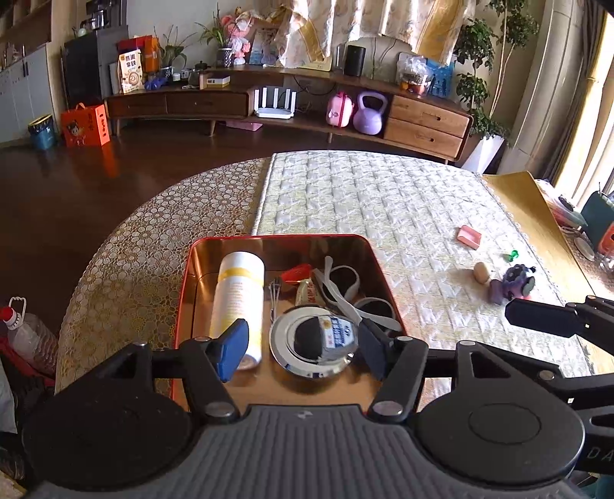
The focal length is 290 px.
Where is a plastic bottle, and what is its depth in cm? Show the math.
Pixel: (240, 293)
Opposite edges: (212, 309), (262, 311)
Size in the image = sqrt((262 - 212)**2 + (311 - 309)**2) = 50 px
Real size ~ 4.4 cm
Distance from the camera = focal length * real size / size in the image = 290 * 4.4 / 50 = 25.5 cm
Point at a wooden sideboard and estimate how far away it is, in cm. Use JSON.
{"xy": [429, 125], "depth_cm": 146.9}
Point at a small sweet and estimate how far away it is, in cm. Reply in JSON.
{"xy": [480, 271], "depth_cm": 35.0}
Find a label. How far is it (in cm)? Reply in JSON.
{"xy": [337, 329], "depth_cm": 23.0}
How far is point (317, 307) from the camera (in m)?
0.258
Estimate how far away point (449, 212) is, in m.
0.479
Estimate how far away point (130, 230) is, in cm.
36.5
